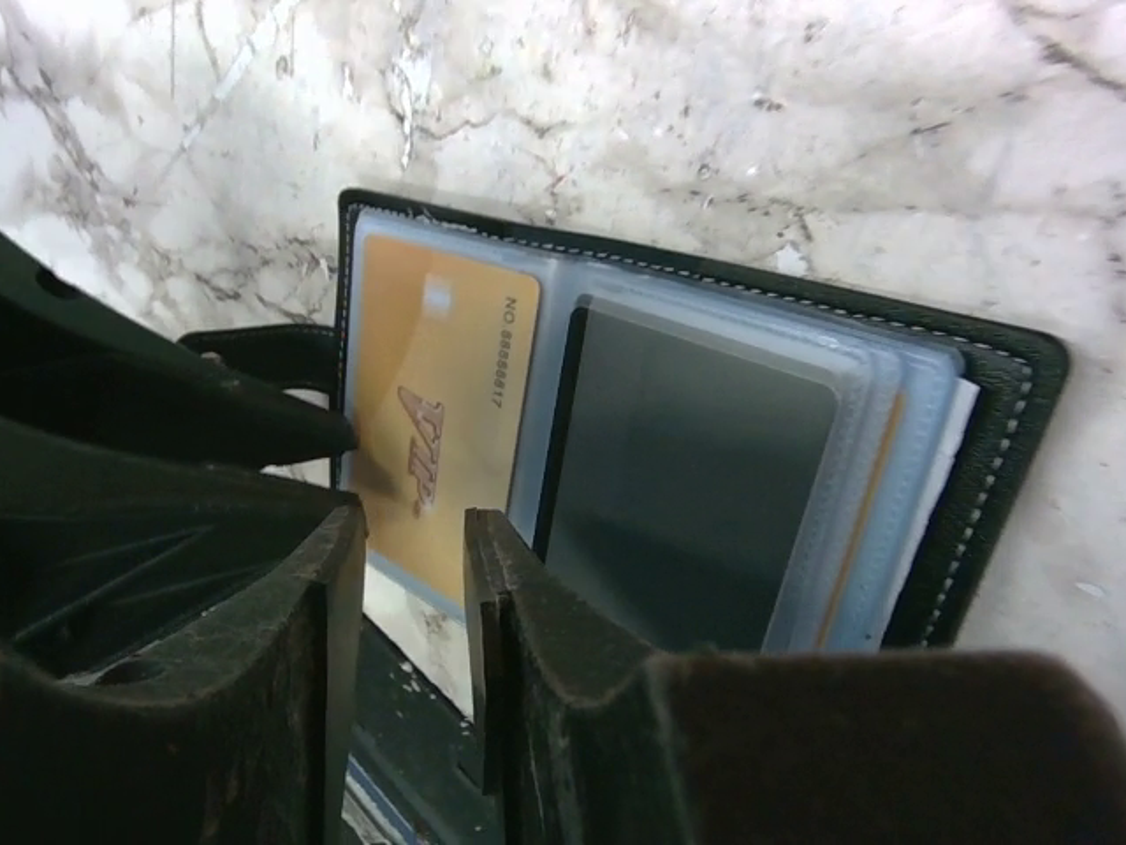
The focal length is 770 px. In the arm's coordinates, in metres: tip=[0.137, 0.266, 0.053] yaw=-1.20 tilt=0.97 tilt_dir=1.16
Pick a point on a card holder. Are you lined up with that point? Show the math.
Card holder: pixel (1012, 360)
Spot straight below the gripper: (516, 486)
Offset right in the picture ≈ 0.085 m
Offset up in the picture ≈ 0.038 m
Picture right, in the arm's axes = (cos(yaw), sin(yaw)) = (cos(-1.20), sin(-1.20)) = (0.362, -0.932)
Picture up, in the arm's axes = (-sin(yaw), cos(yaw)) = (0.932, 0.362)
Move = offset right · picture right + offset up · picture up = 0.085 · (0.362, -0.932) + 0.038 · (0.932, 0.362) = (0.066, -0.065) m
New position = tip + move = (0.137, 0.266) + (0.066, -0.065) = (0.203, 0.201) m
Distance to move = √(0.066² + (-0.065)²) = 0.093 m
Lined up (within 0.02 m)? 0.093 ≥ 0.02, so no
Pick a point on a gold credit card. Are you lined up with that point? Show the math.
Gold credit card: pixel (447, 307)
Spot straight below the gripper: (516, 486)
Offset right in the picture ≈ -0.021 m
Offset up in the picture ≈ 0.038 m
Picture right, in the arm's axes = (cos(yaw), sin(yaw)) = (cos(-1.20), sin(-1.20)) = (0.362, -0.932)
Picture up, in the arm's axes = (-sin(yaw), cos(yaw)) = (0.932, 0.362)
Move = offset right · picture right + offset up · picture up = -0.021 · (0.362, -0.932) + 0.038 · (0.932, 0.362) = (0.028, 0.033) m
New position = tip + move = (0.137, 0.266) + (0.028, 0.033) = (0.165, 0.299) m
Distance to move = √(0.028² + 0.033²) = 0.043 m
Lined up (within 0.02 m)? 0.043 ≥ 0.02, so no
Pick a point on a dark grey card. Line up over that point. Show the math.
Dark grey card: pixel (690, 421)
Spot straight below the gripper: (516, 486)
Offset right in the picture ≈ 0.042 m
Offset up in the picture ≈ 0.022 m
Picture right, in the arm's axes = (cos(yaw), sin(yaw)) = (cos(-1.20), sin(-1.20)) = (0.362, -0.932)
Picture up, in the arm's axes = (-sin(yaw), cos(yaw)) = (0.932, 0.362)
Move = offset right · picture right + offset up · picture up = 0.042 · (0.362, -0.932) + 0.022 · (0.932, 0.362) = (0.036, -0.031) m
New position = tip + move = (0.137, 0.266) + (0.036, -0.031) = (0.173, 0.235) m
Distance to move = √(0.036² + (-0.031)²) = 0.048 m
Lined up to begin with (within 0.02 m)? 0.048 ≥ 0.02, so no
